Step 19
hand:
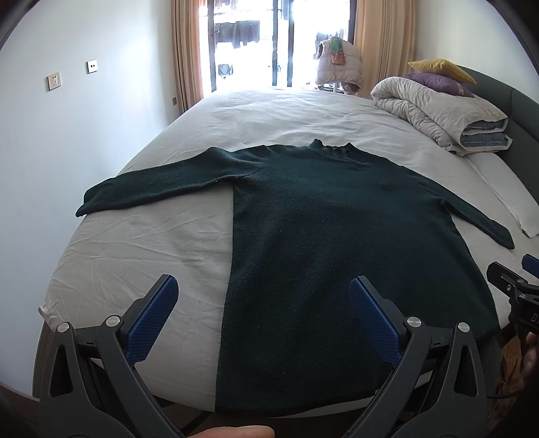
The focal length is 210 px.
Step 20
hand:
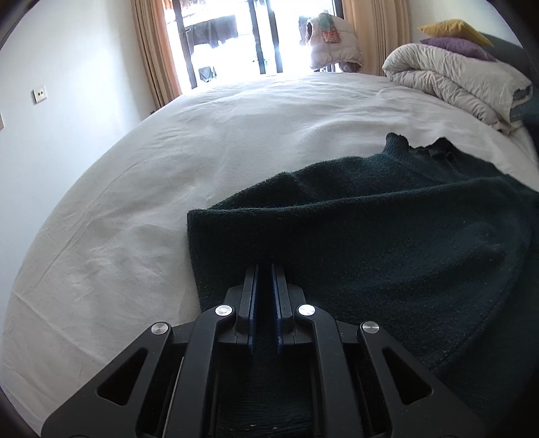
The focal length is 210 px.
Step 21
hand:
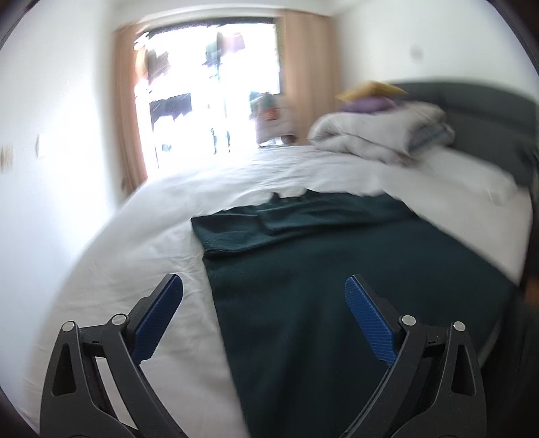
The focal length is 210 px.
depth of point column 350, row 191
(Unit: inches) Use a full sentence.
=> Looking through the camera, point column 350, row 191 is about 27.0 in away.
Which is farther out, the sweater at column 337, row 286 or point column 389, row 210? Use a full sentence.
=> Of the sweater at column 337, row 286 and point column 389, row 210, the more remote from the camera is point column 389, row 210.
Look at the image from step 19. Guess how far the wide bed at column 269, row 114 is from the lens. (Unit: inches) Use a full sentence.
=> The camera depth at the wide bed at column 269, row 114 is 31.2 in.
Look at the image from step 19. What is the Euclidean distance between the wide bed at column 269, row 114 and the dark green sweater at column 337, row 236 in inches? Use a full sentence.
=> Taking depth into account, the wide bed at column 269, row 114 and the dark green sweater at column 337, row 236 are 27.7 in apart.
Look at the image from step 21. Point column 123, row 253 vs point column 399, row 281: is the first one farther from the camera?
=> Yes
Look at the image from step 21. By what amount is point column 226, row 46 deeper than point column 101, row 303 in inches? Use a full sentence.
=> Relative to the camera, point column 226, row 46 is deeper than point column 101, row 303 by 69.3 in.
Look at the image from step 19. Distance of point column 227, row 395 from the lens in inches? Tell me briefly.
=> The camera depth at point column 227, row 395 is 5.4 in.
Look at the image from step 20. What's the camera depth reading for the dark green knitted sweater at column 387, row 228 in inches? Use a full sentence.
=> The dark green knitted sweater at column 387, row 228 has a depth from the camera of 5.0 in.
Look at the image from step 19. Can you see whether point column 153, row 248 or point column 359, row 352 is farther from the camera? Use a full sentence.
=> From the camera's viewpoint, the farther of point column 153, row 248 and point column 359, row 352 is point column 153, row 248.
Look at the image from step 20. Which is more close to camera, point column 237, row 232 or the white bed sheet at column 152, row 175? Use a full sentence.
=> Of point column 237, row 232 and the white bed sheet at column 152, row 175, the camera is closer to point column 237, row 232.
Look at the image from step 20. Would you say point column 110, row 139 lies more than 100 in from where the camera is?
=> No
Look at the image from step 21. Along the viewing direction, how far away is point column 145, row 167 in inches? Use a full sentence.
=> Relative to the camera, point column 145, row 167 sits at a depth of 79.5 in.
